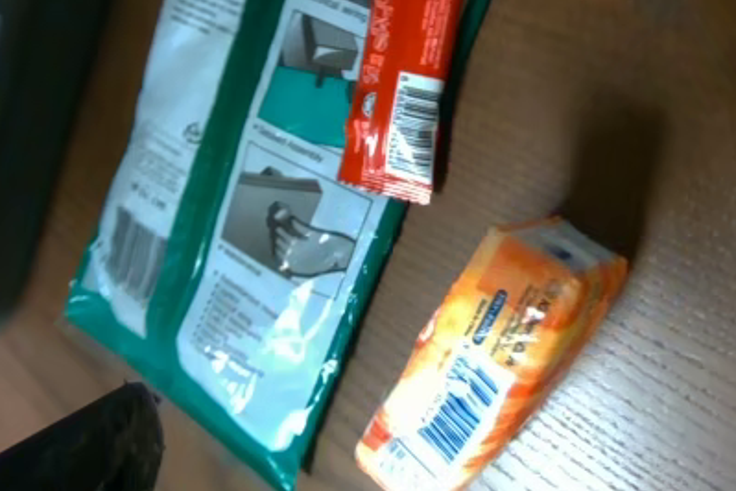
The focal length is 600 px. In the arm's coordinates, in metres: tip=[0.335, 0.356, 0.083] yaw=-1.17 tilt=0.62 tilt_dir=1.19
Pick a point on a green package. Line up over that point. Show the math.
Green package: at (237, 253)
Going straight down, the gripper lands at: (531, 370)
Gap right in the picture ≈ -0.124 m
Gap up in the picture ≈ 0.018 m
Picture right, in the arm's axes = (cos(yaw), sin(yaw)) = (cos(-1.17), sin(-1.17)) = (0.390, -0.921)
Picture up, in the arm's axes = (-sin(yaw), cos(yaw)) = (0.921, 0.390)
Move = gap right × picture right + gap up × picture up = -0.124 × (0.390, -0.921) + 0.018 × (0.921, 0.390) = (-0.032, 0.121) m
New position = tip + move = (0.335, 0.356) + (-0.032, 0.121) = (0.303, 0.477) m
Length of the move = √((-0.032)² + 0.121²) = 0.125 m
Already lined up (within 0.02 m)? 0.125 ≥ 0.02, so no
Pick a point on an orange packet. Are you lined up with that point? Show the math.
Orange packet: at (515, 322)
Going straight down, the gripper lands at: (531, 370)
Gap right in the picture ≈ -0.004 m
Gap up in the picture ≈ 0.010 m
Picture right, in the arm's axes = (cos(yaw), sin(yaw)) = (cos(-1.17), sin(-1.17)) = (0.390, -0.921)
Picture up, in the arm's axes = (-sin(yaw), cos(yaw)) = (0.921, 0.390)
Move = gap right × picture right + gap up × picture up = -0.004 × (0.390, -0.921) + 0.010 × (0.921, 0.390) = (0.008, 0.008) m
New position = tip + move = (0.335, 0.356) + (0.008, 0.008) = (0.343, 0.364) m
Length of the move = √(0.008² + 0.008²) = 0.011 m
Lined up (within 0.02 m)? 0.011 < 0.02, so yes
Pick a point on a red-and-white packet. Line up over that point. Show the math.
Red-and-white packet: at (388, 161)
Going straight down, the gripper lands at: (531, 370)
Gap right in the picture ≈ -0.061 m
Gap up in the picture ≈ 0.050 m
Picture right, in the arm's axes = (cos(yaw), sin(yaw)) = (cos(-1.17), sin(-1.17)) = (0.390, -0.921)
Picture up, in the arm's axes = (-sin(yaw), cos(yaw)) = (0.921, 0.390)
Move = gap right × picture right + gap up × picture up = -0.061 × (0.390, -0.921) + 0.050 × (0.921, 0.390) = (0.022, 0.076) m
New position = tip + move = (0.335, 0.356) + (0.022, 0.076) = (0.357, 0.432) m
Length of the move = √(0.022² + 0.076²) = 0.079 m
Already lined up (within 0.02 m)? 0.079 ≥ 0.02, so no
